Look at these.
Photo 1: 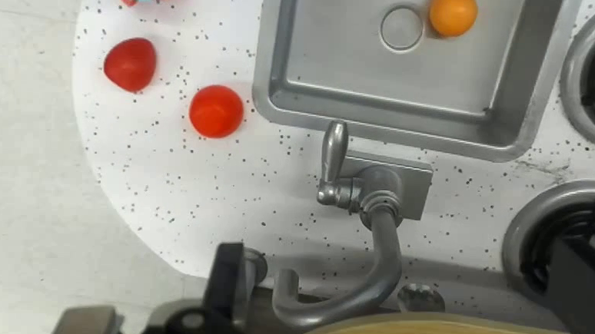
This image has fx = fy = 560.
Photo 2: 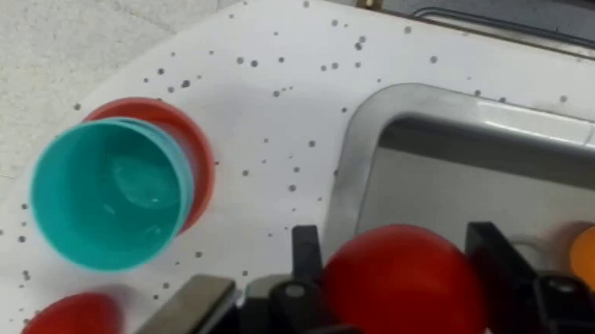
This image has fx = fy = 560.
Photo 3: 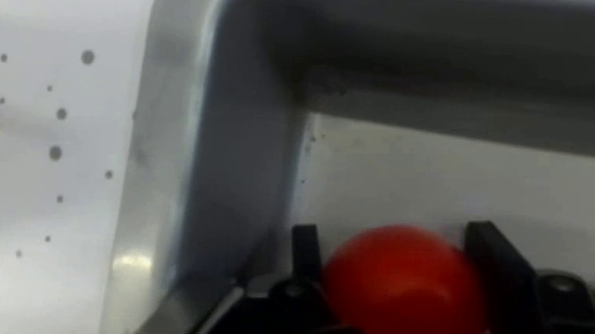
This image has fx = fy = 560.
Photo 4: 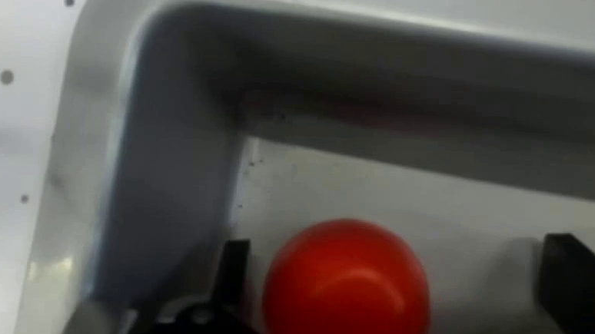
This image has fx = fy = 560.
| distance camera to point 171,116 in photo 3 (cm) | 12.0 |
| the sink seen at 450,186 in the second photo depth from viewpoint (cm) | 32.3 |
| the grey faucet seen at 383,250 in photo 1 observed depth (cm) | 40.1 |
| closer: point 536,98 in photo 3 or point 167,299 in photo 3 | point 167,299 in photo 3 |
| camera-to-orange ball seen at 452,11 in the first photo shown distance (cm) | 50.0 |
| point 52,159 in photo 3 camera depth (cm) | 12.5 |
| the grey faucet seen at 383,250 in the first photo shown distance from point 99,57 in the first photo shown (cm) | 30.3 |
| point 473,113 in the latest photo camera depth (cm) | 15.6 |
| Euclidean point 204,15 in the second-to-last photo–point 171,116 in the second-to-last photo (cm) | 2.3 |
